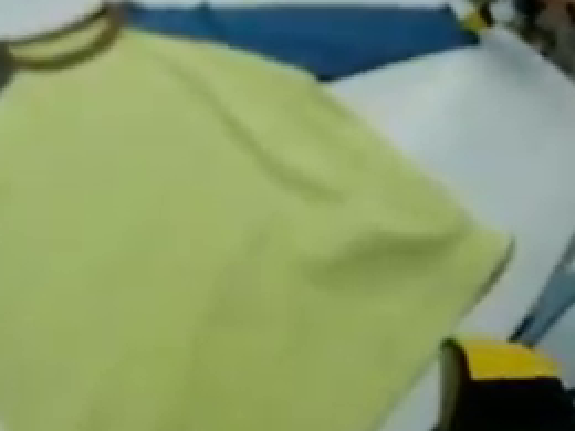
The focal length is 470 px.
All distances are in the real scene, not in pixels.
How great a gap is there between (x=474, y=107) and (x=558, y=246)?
6.79 inches

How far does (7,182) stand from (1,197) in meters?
0.015

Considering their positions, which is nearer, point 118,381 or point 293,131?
point 118,381

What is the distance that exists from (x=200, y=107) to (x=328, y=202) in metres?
0.131

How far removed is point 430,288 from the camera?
0.319 meters

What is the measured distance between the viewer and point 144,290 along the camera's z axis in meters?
0.274

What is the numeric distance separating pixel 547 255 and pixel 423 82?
0.710ft

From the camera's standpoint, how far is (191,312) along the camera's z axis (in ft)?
0.896

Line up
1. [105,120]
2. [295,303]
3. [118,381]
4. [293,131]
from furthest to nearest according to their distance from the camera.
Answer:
[293,131] → [105,120] → [295,303] → [118,381]

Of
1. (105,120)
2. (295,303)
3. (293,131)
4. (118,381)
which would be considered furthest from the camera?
(293,131)

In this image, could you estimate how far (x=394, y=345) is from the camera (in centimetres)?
29.1

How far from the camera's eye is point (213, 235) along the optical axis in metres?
0.307

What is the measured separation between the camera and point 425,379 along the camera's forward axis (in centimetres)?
28.5

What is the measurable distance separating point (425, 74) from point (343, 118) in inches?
5.72

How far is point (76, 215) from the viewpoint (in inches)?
11.38

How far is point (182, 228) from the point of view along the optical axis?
0.304 m

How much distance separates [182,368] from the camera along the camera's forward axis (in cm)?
25.3

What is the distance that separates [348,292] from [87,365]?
16.6cm

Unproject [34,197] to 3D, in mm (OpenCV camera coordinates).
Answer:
(-171, -9, 287)

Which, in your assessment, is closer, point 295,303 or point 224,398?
point 224,398

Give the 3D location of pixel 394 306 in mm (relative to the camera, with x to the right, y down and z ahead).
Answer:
(73, 61, 306)

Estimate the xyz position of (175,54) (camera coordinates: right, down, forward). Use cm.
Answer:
(-9.9, -14.8, 40.3)

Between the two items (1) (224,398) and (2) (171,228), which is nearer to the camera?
(1) (224,398)
